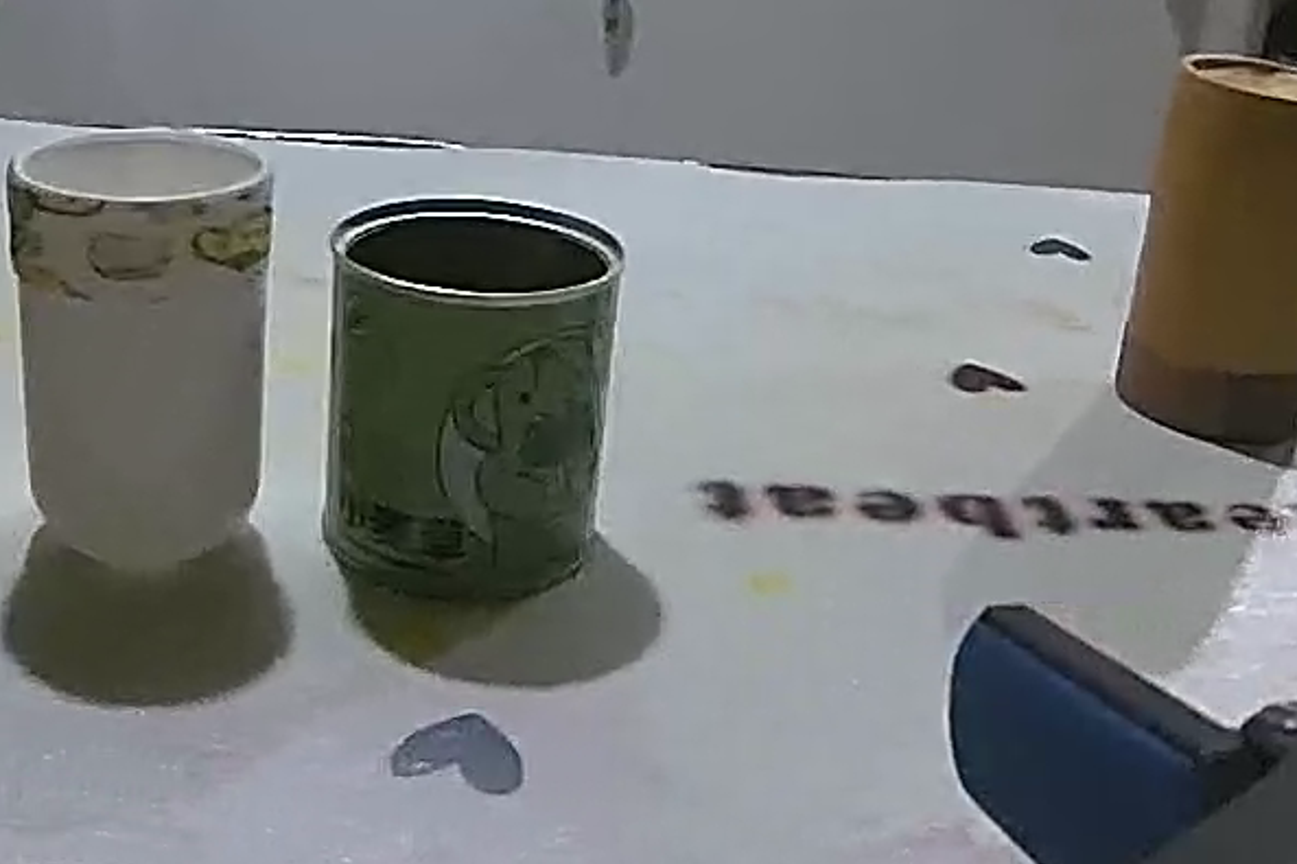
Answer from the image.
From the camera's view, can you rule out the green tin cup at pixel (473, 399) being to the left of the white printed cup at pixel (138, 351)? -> Yes.
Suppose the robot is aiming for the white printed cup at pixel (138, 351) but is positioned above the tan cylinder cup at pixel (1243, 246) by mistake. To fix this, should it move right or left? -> Left.
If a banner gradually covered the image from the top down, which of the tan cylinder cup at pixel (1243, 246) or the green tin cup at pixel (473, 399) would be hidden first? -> The tan cylinder cup.
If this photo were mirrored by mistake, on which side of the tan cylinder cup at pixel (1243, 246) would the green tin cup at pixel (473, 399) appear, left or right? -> Right.
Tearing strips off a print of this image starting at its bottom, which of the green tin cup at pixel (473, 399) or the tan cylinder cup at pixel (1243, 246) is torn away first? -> The green tin cup.
